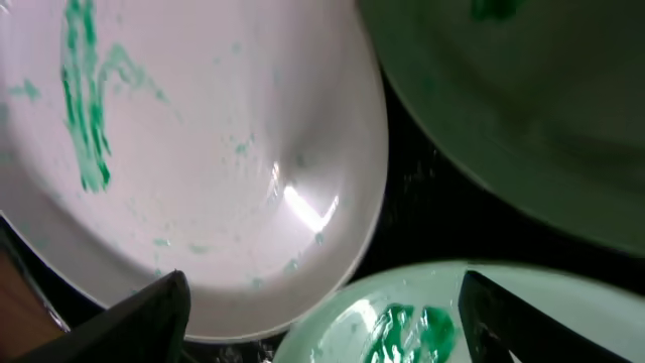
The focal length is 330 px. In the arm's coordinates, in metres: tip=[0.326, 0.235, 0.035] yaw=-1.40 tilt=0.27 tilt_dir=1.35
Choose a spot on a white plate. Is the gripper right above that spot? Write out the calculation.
White plate: pixel (234, 84)
Going straight down, the gripper lands at: (339, 248)
Error right in the image: about -0.042 m
Error up in the image: about 0.058 m
Image right, in the arm's axes = (cos(yaw), sin(yaw)) = (cos(-1.40), sin(-1.40)) = (0.170, -0.985)
Image up, in the arm's axes = (-sin(yaw), cos(yaw)) = (0.985, 0.170)
Move = error right * image right + error up * image up = -0.042 * (0.170, -0.985) + 0.058 * (0.985, 0.170) = (0.050, 0.051) m
Goal = tip + move = (0.326, 0.235) + (0.050, 0.051) = (0.376, 0.286) m
Distance to move = sqrt(0.050^2 + 0.051^2) = 0.071 m
Lined up (within 0.02 m)? 0.071 >= 0.02, so no
